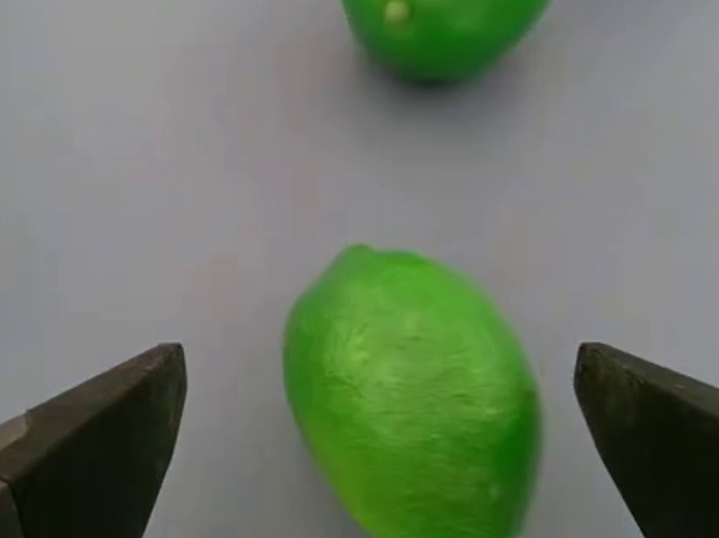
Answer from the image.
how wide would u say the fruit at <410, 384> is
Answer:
4.7cm
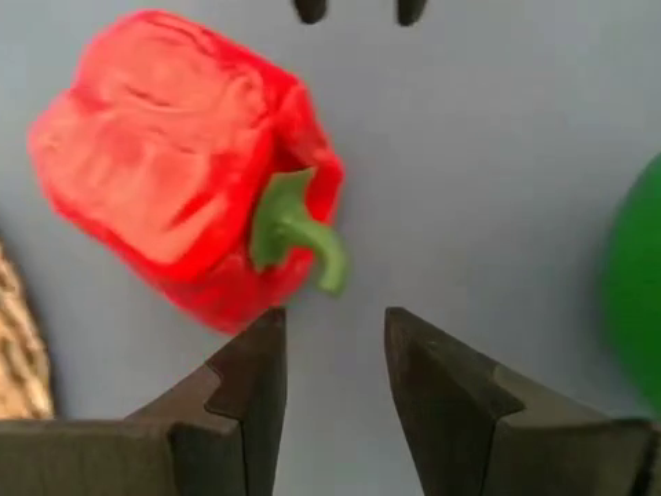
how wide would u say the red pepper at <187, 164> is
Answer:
5.5cm
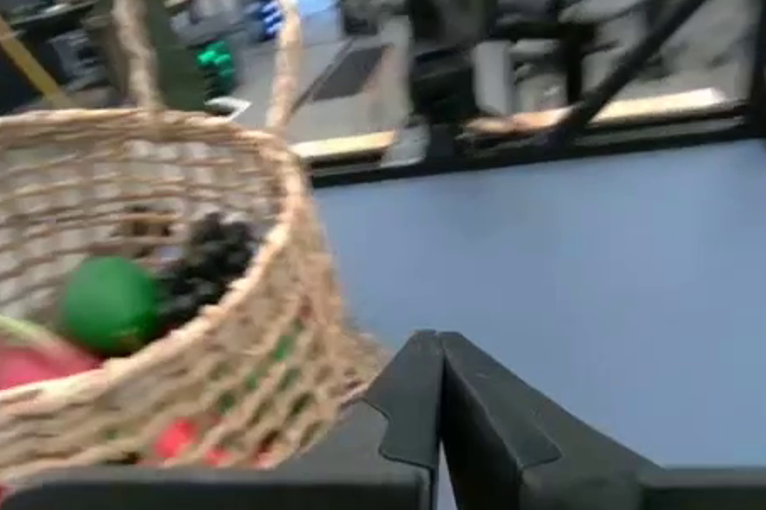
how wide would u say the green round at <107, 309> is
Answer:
6.3cm
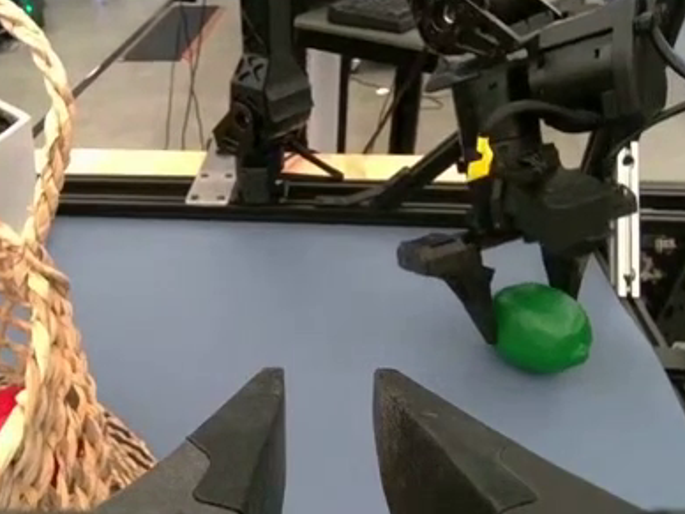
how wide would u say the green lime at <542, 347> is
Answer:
6.8cm
